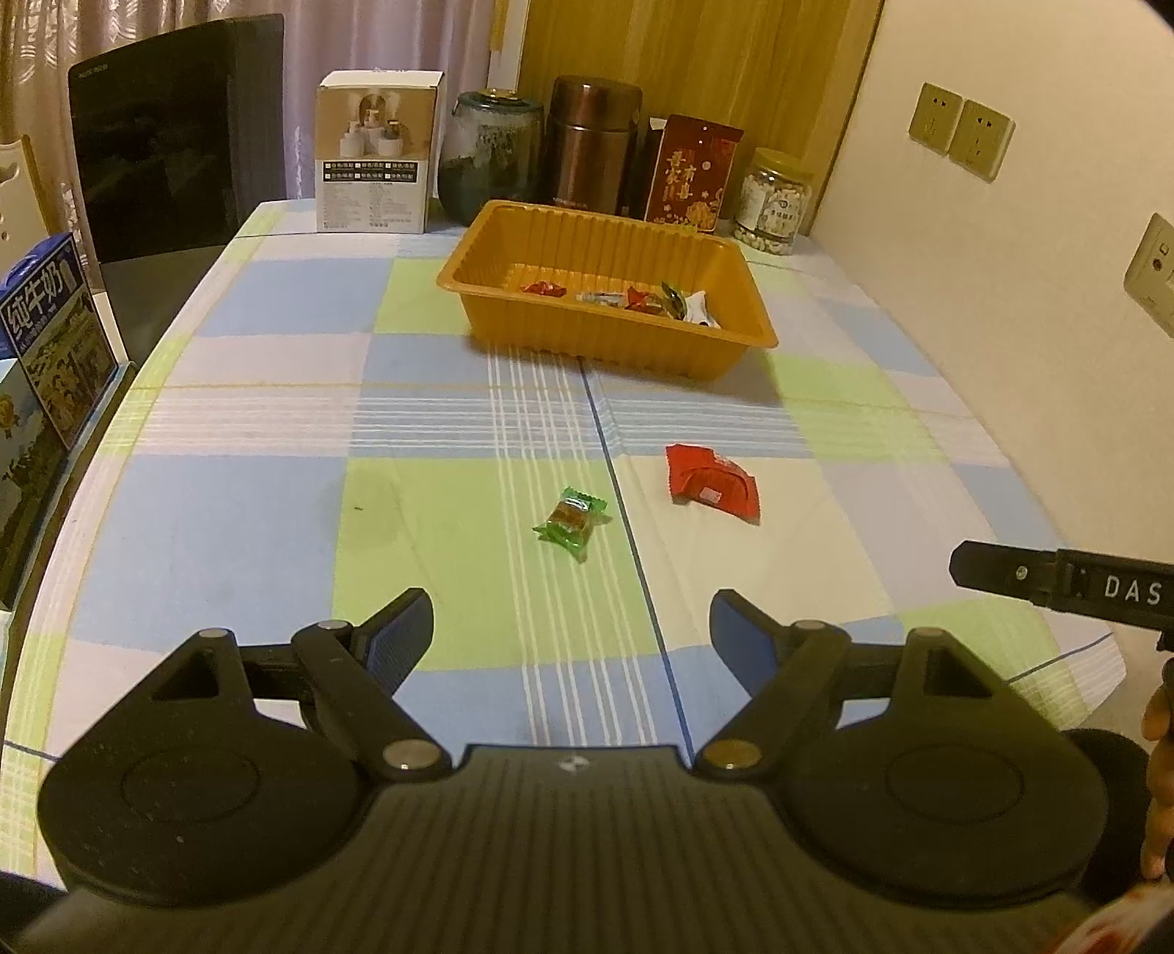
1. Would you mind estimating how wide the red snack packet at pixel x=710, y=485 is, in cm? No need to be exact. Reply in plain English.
The red snack packet at pixel x=710, y=485 measures 3cm across.
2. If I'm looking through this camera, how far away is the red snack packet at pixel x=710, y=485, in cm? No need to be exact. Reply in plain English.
The red snack packet at pixel x=710, y=485 has a depth from the camera of 36cm.
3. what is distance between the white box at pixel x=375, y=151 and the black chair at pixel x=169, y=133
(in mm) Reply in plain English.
Between the white box at pixel x=375, y=151 and the black chair at pixel x=169, y=133, the distance is 419mm.
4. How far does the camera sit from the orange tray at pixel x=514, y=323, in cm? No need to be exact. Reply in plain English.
In camera coordinates, the orange tray at pixel x=514, y=323 has a depth of 43cm.
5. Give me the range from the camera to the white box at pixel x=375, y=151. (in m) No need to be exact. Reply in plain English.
Along the camera's viewing axis, the white box at pixel x=375, y=151 is 0.51m out.
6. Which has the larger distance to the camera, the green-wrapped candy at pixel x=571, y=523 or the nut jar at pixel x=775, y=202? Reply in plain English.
Between the green-wrapped candy at pixel x=571, y=523 and the nut jar at pixel x=775, y=202, the one lying at greater depth is the nut jar.
